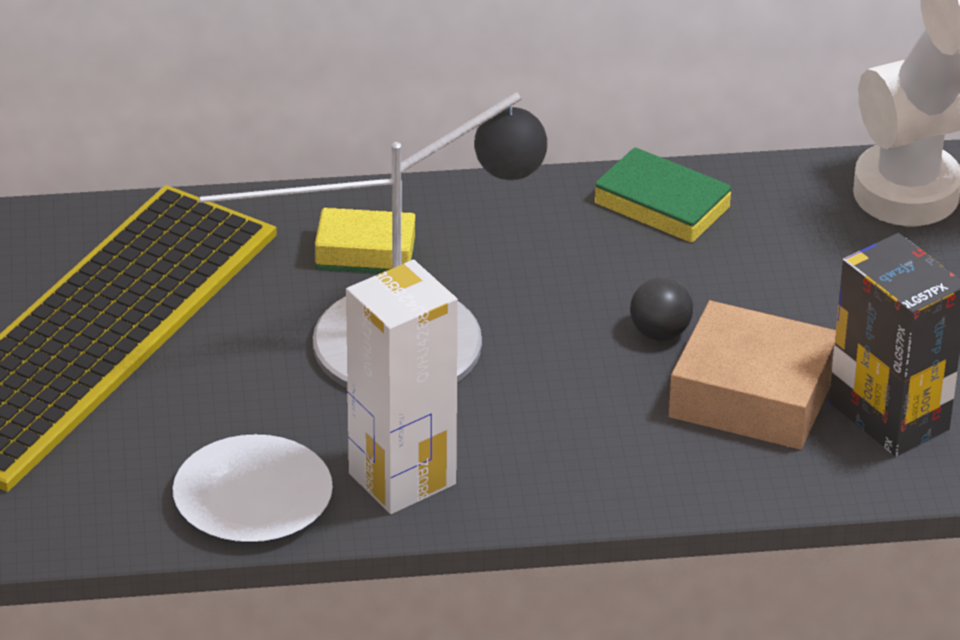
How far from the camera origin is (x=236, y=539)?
9.828 ft

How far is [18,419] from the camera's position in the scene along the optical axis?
3112mm

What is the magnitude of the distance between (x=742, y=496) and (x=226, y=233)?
23.36 inches

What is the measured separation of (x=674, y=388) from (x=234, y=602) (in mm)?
1033

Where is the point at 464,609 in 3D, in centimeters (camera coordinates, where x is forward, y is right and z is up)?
(406.1, -1.8, -34.0)

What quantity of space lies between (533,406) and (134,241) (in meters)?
0.439

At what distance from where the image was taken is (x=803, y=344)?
3.152m

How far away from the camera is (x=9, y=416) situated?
10.219ft

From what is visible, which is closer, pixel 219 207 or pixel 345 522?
pixel 345 522

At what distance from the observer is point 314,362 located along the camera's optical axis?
3205 mm

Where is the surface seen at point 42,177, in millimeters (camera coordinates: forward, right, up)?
(3596, -455, 148)

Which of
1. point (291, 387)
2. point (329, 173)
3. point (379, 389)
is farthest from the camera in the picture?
point (329, 173)

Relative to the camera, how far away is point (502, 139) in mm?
3092

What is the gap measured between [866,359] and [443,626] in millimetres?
1108

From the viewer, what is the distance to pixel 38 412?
3.119m

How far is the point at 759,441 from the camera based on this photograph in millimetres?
3125

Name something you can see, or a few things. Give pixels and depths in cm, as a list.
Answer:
- keyboard [113,317]: 322.6 cm

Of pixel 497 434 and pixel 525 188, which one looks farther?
pixel 525 188
